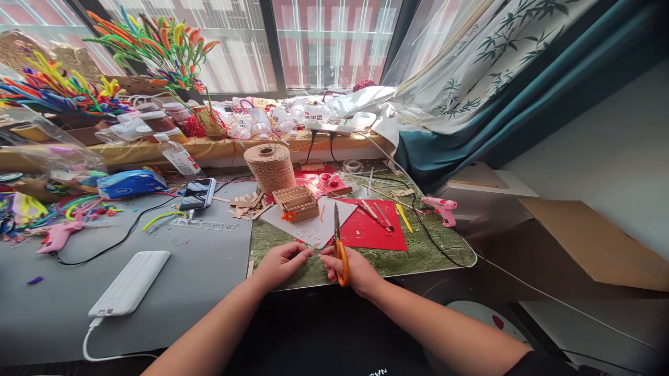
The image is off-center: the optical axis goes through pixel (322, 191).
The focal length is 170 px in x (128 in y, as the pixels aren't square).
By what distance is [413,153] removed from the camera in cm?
65.2

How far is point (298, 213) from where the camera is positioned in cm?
45.2

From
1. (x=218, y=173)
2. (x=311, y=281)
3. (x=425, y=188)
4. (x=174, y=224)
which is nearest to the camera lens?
(x=311, y=281)

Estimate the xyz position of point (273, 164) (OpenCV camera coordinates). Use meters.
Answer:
(-0.133, -0.099, 0.451)

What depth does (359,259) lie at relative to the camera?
0.334m

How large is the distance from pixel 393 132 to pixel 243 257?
71.9 centimetres

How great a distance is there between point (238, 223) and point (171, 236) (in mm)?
190

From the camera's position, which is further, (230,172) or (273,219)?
(230,172)

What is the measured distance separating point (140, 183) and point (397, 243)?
83.2cm

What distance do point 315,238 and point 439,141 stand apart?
2.202 feet

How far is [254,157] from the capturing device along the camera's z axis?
450mm

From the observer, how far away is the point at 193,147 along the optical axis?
568 mm

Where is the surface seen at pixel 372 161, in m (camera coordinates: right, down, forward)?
(0.230, -0.181, 0.748)

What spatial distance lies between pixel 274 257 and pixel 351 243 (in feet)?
0.692

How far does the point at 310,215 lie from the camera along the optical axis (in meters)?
0.475

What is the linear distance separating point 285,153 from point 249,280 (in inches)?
15.74

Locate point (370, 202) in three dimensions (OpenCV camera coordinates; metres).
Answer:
(0.165, 0.045, 0.558)

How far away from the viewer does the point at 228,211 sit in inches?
20.98

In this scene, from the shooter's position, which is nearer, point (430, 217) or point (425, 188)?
point (430, 217)

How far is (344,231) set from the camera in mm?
475

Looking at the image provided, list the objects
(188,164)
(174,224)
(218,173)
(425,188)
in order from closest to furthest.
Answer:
(174,224) < (188,164) < (218,173) < (425,188)

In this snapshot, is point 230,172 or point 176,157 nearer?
point 176,157

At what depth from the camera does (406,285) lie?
38.61 inches
